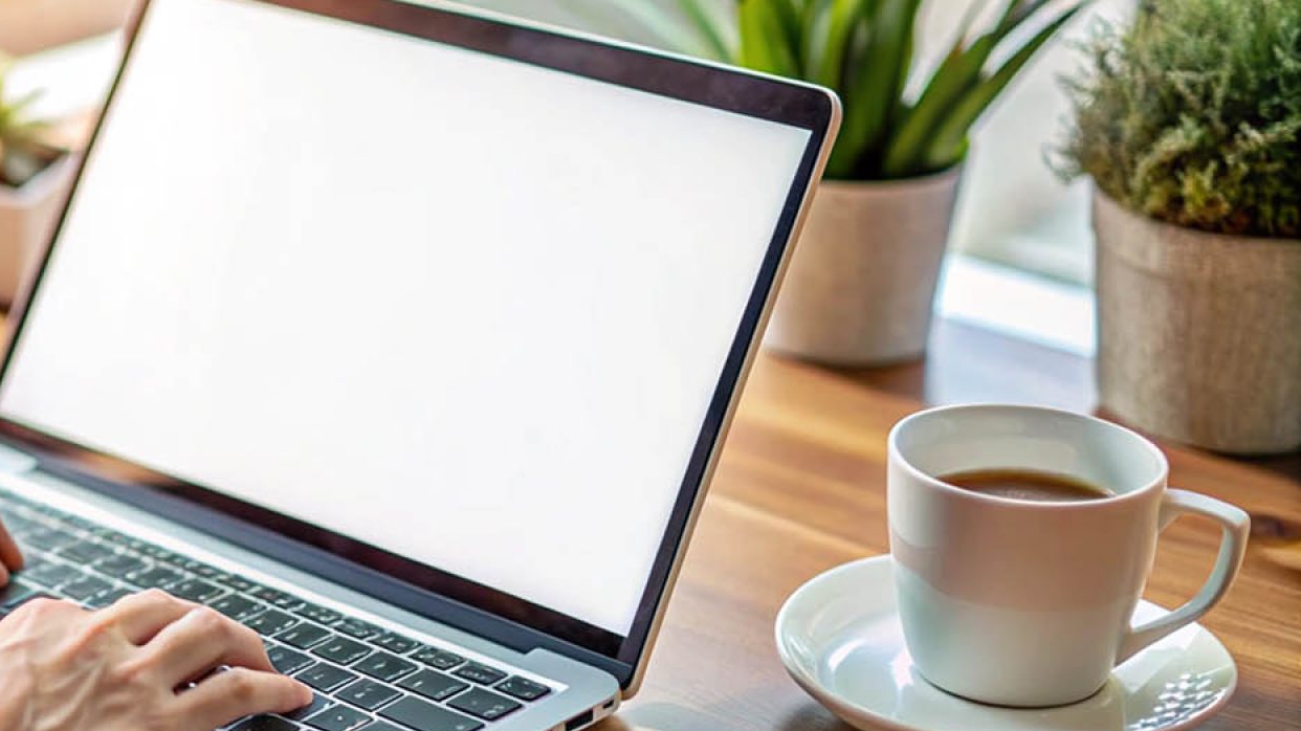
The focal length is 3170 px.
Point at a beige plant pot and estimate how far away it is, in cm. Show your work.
Location: (865, 270)
Opposite edges: (807, 358), (951, 168)
Size in the image = √((951 - 807)² + (358 - 168)²) = 238 px
Physical size ≈ 11.3 cm
Distance = focal length × physical size / size in the image = 3170 × 11.3 / 238 = 150.5 cm
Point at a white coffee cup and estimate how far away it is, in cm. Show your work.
Location: (1033, 555)
Opposite edges: (890, 530), (1234, 576)
Size in the image = √((1234 - 890)² + (576 - 530)²) = 347 px
Physical size ≈ 12.4 cm
Distance = focal length × physical size / size in the image = 3170 × 12.4 / 347 = 113.3 cm
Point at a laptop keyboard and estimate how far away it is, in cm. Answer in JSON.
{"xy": [298, 637], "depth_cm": 121.6}
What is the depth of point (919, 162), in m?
1.487
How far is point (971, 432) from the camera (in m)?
1.177
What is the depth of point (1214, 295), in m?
1.367
